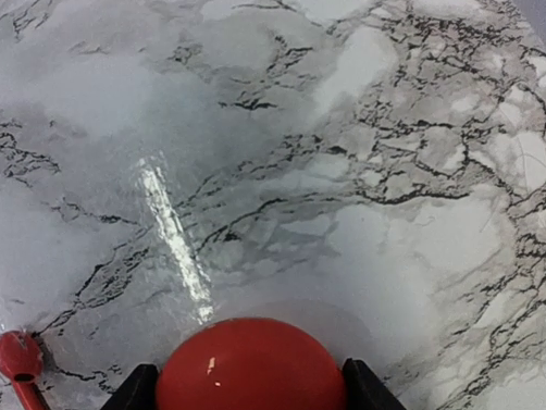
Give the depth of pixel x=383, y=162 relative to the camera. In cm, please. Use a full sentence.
The distance between the lens and pixel x=383, y=162 is 11.0 cm.
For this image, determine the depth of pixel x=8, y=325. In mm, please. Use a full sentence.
Relative to the camera, pixel x=8, y=325 sits at a depth of 94 mm.
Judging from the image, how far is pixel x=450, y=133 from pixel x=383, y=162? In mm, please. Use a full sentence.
In the real scene, pixel x=450, y=133 and pixel x=383, y=162 are separated by 28 mm, point to point.
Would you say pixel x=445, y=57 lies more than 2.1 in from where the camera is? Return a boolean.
true
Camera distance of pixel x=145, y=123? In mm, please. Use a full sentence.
The depth of pixel x=145, y=123 is 107 mm.
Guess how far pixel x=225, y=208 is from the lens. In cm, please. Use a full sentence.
The estimated depth of pixel x=225, y=208 from the camera is 10.5 cm.
